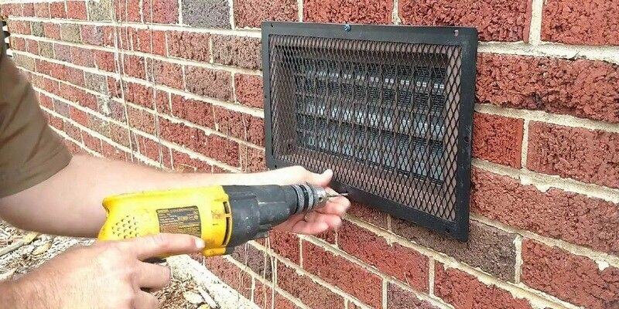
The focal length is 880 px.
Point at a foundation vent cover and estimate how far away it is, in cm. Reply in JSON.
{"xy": [377, 113], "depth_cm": 113.5}
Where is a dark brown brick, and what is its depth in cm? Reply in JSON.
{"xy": [470, 252], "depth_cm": 104.4}
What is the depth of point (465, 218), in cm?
103.5
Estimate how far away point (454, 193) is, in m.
1.045
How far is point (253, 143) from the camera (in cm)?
139.4
